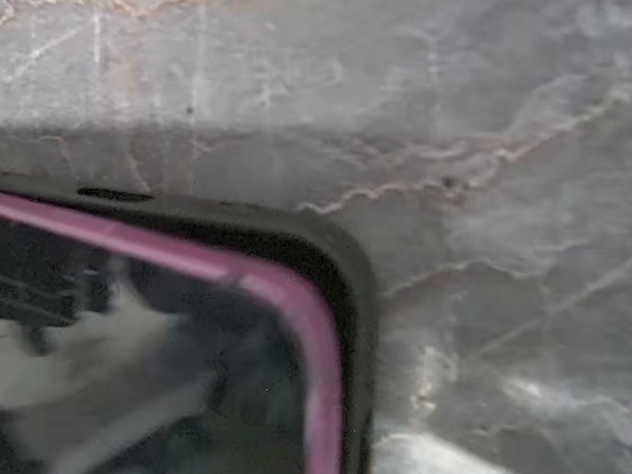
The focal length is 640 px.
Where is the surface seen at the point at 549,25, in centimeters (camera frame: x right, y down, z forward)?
(2.9, -2.6, 9.5)

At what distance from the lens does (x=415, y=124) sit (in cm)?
10.5

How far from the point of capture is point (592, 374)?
0.106m

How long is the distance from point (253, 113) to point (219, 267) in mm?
27

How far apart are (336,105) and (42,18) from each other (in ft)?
0.221

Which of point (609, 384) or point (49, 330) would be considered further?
point (49, 330)

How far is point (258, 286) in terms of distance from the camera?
102 millimetres

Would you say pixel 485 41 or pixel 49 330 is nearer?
pixel 485 41

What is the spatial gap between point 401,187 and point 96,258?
55 mm

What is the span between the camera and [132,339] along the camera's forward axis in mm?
118

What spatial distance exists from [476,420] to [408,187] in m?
0.037

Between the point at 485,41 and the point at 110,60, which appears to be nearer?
the point at 485,41

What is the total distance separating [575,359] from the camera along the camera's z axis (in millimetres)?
106

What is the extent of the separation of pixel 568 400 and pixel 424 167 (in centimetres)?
3.8

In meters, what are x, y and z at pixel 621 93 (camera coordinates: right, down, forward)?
(0.037, -0.017, 0.094)

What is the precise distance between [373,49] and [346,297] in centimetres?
3.7

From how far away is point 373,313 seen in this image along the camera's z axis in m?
0.116

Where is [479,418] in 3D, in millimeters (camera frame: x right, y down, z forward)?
(25, 27, 115)

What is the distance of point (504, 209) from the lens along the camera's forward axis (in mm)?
104

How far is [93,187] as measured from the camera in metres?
0.133

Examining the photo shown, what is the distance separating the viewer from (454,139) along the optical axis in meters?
0.104
